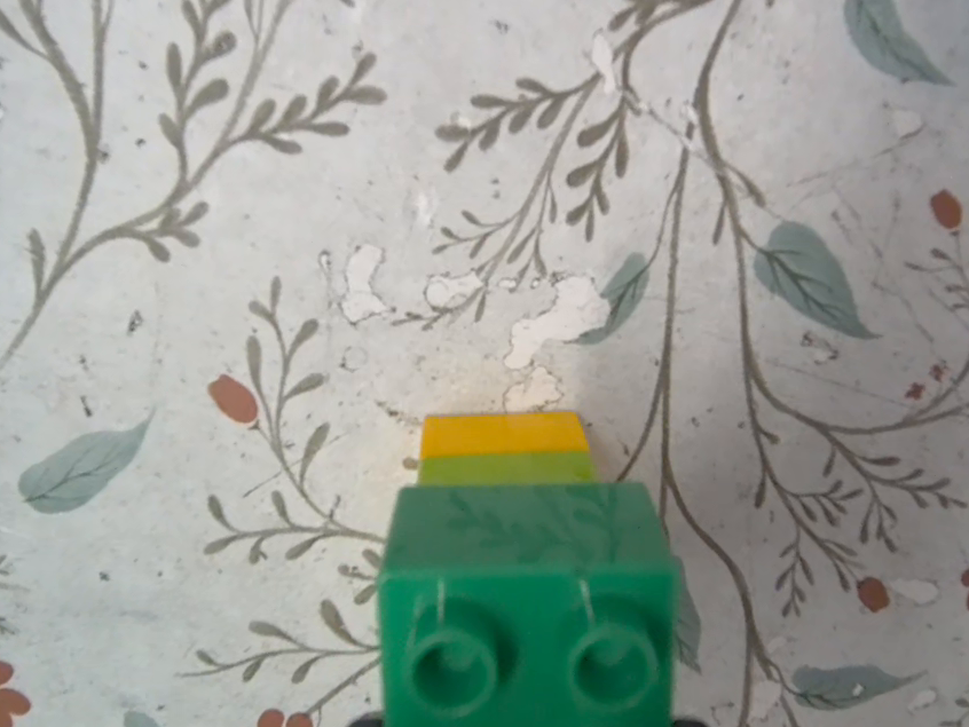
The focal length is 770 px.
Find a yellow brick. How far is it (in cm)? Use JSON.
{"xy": [455, 439], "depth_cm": 15.2}
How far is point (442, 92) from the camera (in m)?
0.144
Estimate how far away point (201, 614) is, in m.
0.167
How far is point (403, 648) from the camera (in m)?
0.079
